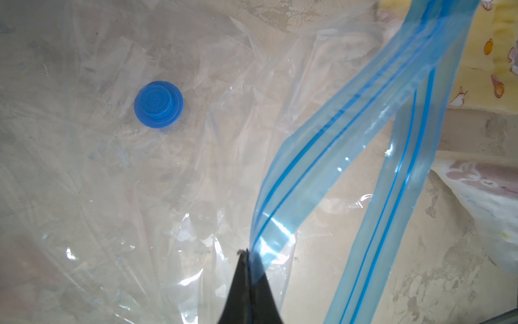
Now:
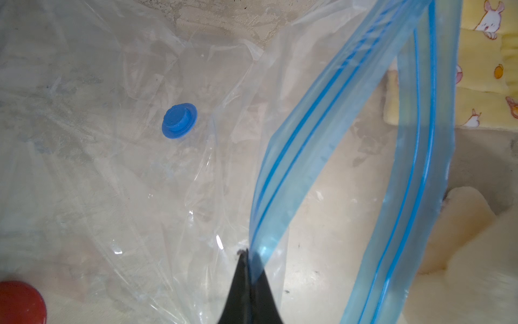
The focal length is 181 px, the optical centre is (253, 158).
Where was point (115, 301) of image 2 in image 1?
[67, 310]
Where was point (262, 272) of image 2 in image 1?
on the gripper
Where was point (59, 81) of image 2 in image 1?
out of view
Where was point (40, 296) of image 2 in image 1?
out of view
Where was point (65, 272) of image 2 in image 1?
out of view
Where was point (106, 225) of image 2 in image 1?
[55, 223]
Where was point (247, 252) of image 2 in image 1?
on the gripper
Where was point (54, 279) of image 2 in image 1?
out of view
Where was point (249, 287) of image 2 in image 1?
on the gripper
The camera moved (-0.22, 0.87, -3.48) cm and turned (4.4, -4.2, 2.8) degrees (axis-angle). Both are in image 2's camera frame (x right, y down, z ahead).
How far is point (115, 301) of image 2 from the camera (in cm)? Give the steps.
Same point in image 1: (67, 310)
Lens distortion: small, but non-square pixels can throw off triangulation
Depth by eye: about 23.6 cm
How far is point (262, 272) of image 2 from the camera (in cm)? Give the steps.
Same point in image 1: it moves with the camera, so can't triangulate
Depth by eye: about 7.8 cm
